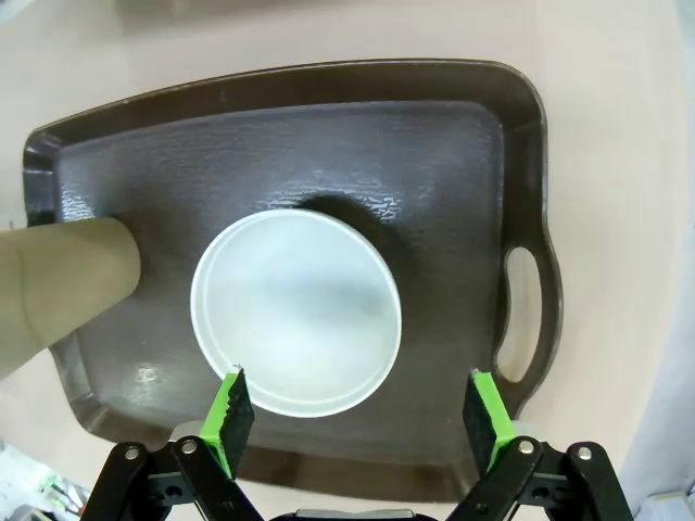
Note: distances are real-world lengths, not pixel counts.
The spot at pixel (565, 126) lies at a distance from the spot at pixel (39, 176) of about 40.0 centimetres.
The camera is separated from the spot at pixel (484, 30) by 19.5 centimetres.
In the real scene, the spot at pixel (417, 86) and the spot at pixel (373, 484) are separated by 27.2 centimetres, point to point.
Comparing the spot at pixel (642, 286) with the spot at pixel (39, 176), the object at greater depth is the spot at pixel (39, 176).
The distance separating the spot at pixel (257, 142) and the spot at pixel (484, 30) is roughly 15.6 centimetres.
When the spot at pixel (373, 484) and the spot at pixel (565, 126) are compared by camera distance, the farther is the spot at pixel (373, 484).
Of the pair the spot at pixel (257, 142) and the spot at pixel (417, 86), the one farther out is the spot at pixel (257, 142).
